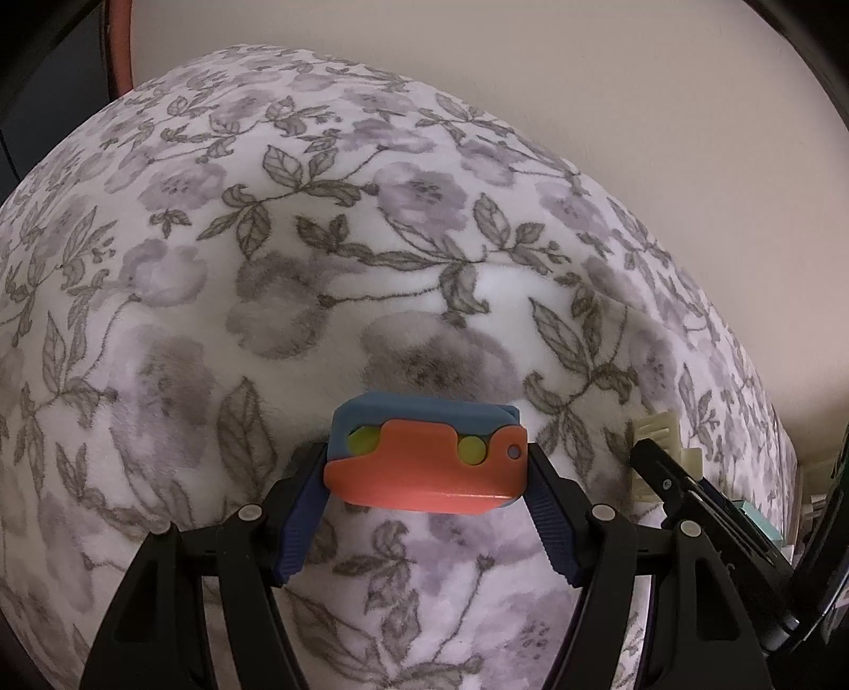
width of the orange-and-blue toy @ <396, 451> in scene: 4.1 cm
the floral blanket-the orange-and-blue toy @ <396, 451> closer to camera: the orange-and-blue toy
